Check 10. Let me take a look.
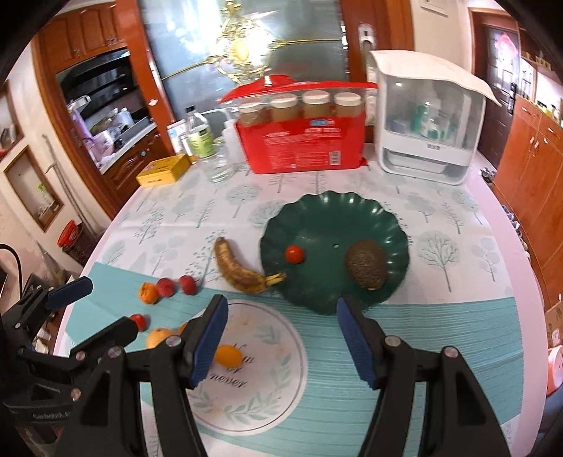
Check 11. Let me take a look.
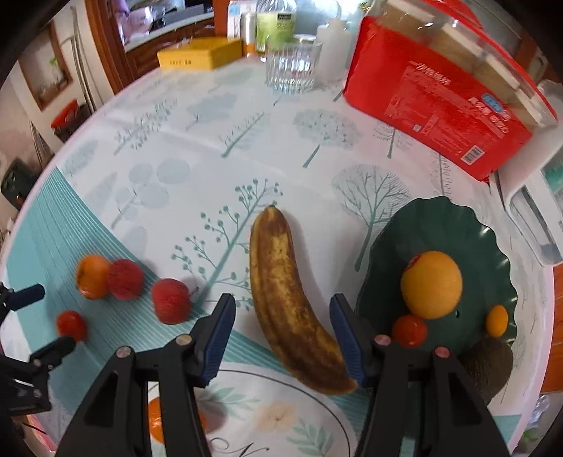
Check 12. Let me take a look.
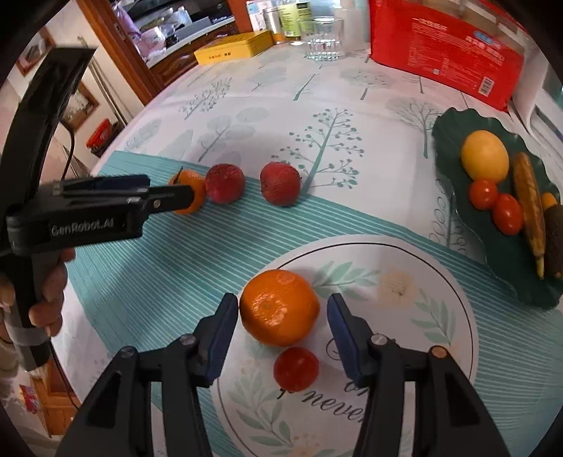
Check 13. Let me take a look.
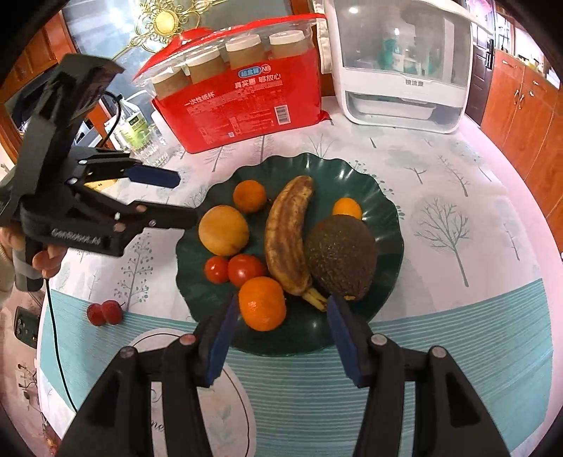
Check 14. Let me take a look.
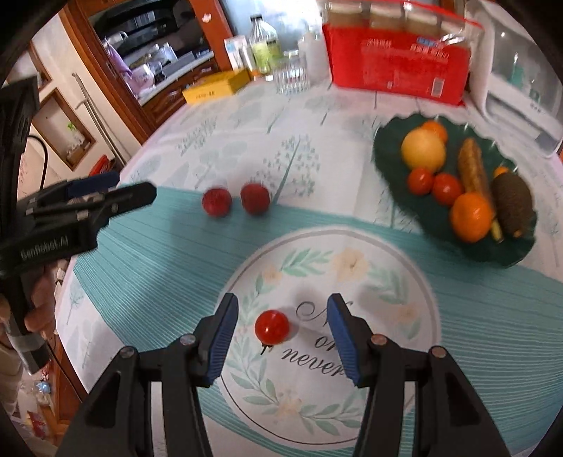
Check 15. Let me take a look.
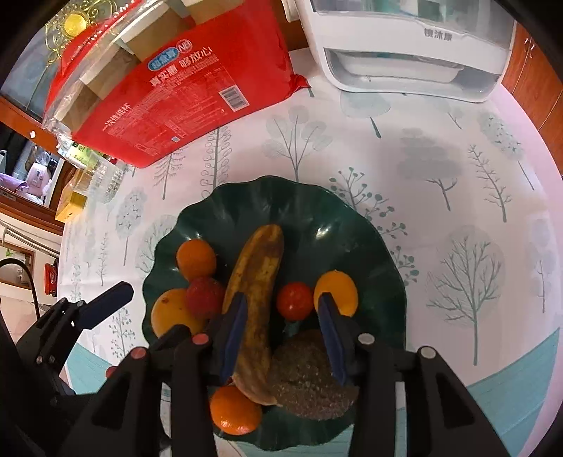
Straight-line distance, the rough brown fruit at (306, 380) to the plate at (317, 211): 12 cm.
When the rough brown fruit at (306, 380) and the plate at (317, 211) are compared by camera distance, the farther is the plate.
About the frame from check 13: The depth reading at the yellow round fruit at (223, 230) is 20 cm.
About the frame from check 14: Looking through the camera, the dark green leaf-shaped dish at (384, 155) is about 20 cm away.
